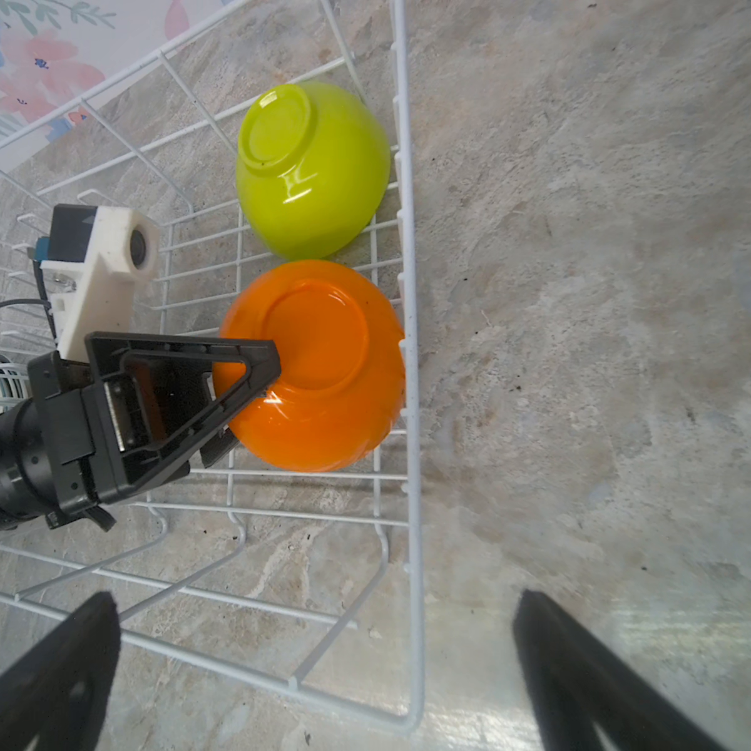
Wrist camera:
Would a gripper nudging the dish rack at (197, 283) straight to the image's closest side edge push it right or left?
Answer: Left.
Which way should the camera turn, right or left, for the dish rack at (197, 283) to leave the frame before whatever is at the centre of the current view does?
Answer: Right.
